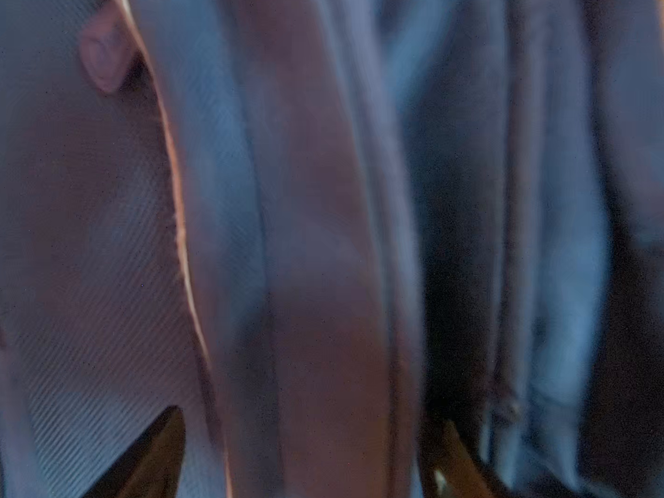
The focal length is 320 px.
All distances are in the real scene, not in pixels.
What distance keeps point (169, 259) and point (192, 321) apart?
0.021 metres

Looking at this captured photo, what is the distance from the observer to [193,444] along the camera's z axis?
10.7 centimetres

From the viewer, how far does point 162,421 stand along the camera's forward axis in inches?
3.22

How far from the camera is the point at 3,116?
0.101 meters

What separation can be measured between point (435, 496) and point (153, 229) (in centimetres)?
11.1

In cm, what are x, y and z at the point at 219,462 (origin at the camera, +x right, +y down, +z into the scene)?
(-3.9, 6.9, 10.6)

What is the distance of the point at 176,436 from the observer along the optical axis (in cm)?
8.7

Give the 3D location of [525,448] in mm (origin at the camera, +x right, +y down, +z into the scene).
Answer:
(53, 52, 95)

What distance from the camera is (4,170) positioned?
10.4 centimetres

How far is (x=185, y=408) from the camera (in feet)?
0.355

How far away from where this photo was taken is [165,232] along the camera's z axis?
0.101 meters

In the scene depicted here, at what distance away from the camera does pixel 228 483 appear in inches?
3.76

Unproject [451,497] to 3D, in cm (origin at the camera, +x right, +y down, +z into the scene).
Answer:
(2.8, 5.5, 8.0)

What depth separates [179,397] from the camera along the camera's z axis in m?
0.108
